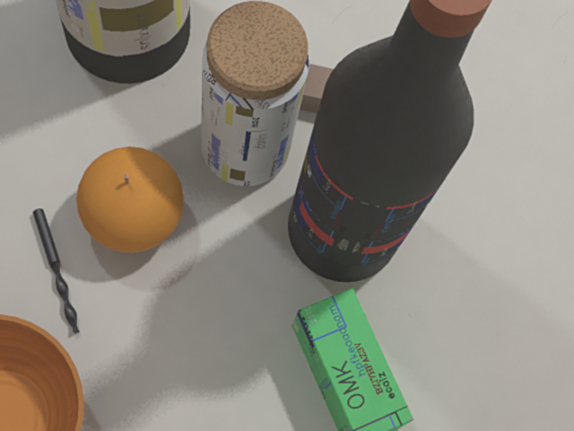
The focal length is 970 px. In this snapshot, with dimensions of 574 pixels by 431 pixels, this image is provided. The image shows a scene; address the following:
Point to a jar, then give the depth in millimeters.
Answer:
[251,91], 521 millimeters

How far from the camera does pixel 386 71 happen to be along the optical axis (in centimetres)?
42.8

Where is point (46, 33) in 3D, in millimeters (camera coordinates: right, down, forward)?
(-168, -127, 680)

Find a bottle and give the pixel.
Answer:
(384, 141)

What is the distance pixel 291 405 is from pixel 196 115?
0.21m

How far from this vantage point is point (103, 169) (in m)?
0.59

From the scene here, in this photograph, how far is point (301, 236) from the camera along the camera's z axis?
23.93 inches

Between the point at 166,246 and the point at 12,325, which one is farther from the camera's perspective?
the point at 166,246

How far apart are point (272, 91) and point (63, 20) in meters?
0.19

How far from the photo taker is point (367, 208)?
1.660 ft

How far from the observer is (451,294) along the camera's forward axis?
0.65 meters

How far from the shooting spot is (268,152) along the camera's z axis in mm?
601

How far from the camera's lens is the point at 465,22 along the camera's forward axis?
0.37 m

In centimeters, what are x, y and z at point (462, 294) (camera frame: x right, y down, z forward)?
(11.6, 5.2, 64.5)

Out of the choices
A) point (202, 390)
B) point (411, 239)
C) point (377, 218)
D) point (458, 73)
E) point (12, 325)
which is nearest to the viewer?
point (458, 73)

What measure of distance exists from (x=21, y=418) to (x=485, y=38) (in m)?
0.41

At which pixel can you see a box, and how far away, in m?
(350, 365), 0.577 m

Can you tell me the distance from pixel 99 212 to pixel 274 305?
0.13 metres

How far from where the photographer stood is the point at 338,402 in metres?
0.57

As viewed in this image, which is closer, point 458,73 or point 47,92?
point 458,73
